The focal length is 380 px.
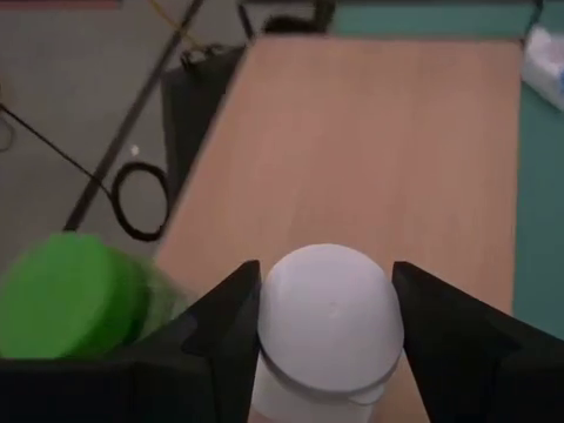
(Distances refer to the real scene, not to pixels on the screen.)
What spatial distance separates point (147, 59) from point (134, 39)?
0.722 ft

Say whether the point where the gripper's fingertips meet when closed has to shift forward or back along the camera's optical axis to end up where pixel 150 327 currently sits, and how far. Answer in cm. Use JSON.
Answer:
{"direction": "forward", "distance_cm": 2.4}

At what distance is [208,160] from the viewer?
0.250 meters

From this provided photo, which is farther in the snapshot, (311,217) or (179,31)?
(179,31)

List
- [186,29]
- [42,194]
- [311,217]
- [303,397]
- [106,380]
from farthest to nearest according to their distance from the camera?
[186,29] > [42,194] > [311,217] > [303,397] > [106,380]

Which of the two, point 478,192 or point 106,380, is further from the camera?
point 478,192

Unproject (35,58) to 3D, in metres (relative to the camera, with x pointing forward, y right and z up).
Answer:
(2.238, -1.422, 0.887)

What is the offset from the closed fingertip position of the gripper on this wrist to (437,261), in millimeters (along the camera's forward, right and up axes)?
(76, 63, -5)

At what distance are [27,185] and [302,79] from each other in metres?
1.905

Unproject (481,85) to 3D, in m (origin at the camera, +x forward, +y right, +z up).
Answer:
(0.228, 0.122, 0.077)

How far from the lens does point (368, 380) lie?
77mm

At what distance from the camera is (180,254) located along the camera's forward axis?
22.2 centimetres

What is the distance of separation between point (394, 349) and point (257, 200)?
0.154m

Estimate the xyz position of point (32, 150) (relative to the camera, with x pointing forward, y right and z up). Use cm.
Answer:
(186.6, -120.4, 29.2)

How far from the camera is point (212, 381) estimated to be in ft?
0.202

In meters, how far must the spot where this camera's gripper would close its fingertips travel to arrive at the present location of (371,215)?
0.103

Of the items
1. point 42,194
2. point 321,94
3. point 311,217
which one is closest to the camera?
point 311,217

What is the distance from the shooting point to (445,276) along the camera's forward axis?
0.593 ft

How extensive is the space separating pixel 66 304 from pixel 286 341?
70 millimetres

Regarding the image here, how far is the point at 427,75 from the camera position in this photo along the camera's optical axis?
0.790ft

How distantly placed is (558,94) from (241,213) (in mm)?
346

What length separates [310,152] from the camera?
0.768 ft

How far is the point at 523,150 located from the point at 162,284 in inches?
14.19

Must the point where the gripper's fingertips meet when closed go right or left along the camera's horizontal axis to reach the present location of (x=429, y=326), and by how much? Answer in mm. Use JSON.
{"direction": "right", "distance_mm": 18}

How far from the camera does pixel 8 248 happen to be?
5.287 ft

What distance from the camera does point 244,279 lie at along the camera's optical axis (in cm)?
9.3

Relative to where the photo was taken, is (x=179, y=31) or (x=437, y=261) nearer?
(x=437, y=261)
